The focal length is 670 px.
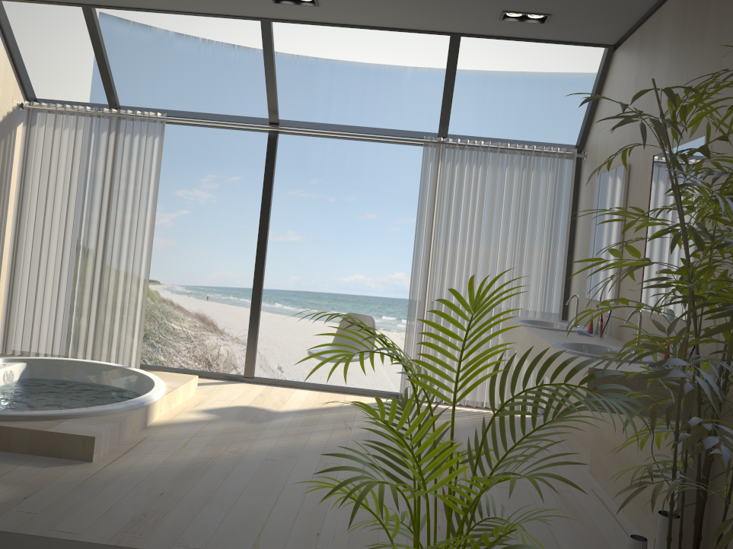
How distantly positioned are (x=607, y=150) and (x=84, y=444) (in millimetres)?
3710

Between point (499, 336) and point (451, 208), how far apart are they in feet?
3.49

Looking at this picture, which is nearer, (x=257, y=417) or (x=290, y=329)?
(x=257, y=417)

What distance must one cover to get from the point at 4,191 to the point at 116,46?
981cm

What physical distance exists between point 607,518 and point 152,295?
1297cm

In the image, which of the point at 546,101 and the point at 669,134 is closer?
the point at 669,134

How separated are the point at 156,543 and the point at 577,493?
85.2 inches

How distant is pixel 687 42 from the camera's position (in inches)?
132

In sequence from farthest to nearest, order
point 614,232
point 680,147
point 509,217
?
point 509,217, point 614,232, point 680,147

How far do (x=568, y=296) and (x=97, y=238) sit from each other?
378 centimetres

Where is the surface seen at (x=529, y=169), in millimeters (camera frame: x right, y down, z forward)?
(1275, -826, 5237)

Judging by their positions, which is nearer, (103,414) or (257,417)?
(103,414)

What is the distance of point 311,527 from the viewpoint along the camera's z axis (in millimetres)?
2854

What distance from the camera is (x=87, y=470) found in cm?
324

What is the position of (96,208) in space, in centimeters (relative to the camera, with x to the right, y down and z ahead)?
(-219, -54, 545)

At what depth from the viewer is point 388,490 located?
337 centimetres

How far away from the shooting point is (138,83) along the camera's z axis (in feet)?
46.8

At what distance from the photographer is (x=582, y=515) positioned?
130 inches

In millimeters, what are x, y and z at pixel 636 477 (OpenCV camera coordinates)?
(1277, 956, 3249)

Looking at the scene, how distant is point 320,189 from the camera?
15.7 m

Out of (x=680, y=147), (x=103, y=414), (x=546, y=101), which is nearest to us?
(x=680, y=147)

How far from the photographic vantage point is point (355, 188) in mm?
15680

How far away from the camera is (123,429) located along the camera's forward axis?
145 inches
